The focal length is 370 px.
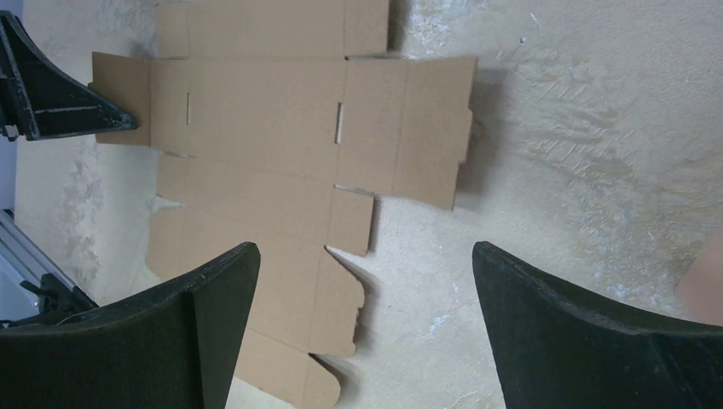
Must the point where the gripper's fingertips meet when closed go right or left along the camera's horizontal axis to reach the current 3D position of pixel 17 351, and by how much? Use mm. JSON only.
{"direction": "left", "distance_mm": 44}

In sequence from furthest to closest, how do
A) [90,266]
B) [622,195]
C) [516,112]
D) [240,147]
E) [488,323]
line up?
[90,266] > [240,147] > [516,112] > [622,195] > [488,323]

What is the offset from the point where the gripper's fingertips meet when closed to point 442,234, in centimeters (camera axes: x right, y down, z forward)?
(5.0, 0.1, 9.6)

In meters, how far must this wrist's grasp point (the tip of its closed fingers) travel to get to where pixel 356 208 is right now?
0.127

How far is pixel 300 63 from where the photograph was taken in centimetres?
28.6

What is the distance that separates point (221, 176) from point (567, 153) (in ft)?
0.927

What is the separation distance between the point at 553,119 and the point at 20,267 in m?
0.741

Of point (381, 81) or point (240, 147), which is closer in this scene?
point (381, 81)

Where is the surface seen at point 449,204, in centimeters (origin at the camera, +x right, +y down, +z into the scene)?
(5.0, -0.4, 22.8)

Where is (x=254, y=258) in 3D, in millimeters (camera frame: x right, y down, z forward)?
(-44, 19, 144)

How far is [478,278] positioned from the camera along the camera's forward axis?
0.144 meters

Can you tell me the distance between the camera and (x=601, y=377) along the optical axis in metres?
0.068

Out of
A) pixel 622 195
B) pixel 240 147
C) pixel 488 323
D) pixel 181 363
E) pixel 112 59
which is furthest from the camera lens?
pixel 112 59

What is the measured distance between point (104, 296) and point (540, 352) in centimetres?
54.7

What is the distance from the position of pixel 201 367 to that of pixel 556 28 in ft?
0.754

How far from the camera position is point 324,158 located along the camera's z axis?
285 millimetres

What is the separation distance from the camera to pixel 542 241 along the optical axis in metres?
0.216

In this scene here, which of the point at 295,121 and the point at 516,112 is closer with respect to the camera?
the point at 516,112

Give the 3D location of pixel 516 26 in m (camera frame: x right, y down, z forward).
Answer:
(0.085, -0.106, 0.211)

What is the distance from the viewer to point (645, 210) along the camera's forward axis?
0.191 metres

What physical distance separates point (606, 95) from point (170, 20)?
1.236 ft

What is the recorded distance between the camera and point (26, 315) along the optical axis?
586 millimetres

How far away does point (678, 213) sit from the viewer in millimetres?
184

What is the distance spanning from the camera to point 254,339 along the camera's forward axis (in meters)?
0.343

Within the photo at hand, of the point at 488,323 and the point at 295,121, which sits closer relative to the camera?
the point at 488,323

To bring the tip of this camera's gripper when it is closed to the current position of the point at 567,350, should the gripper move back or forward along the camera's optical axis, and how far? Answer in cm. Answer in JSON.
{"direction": "back", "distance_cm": 7.0}

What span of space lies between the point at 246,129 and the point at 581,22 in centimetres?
25.4
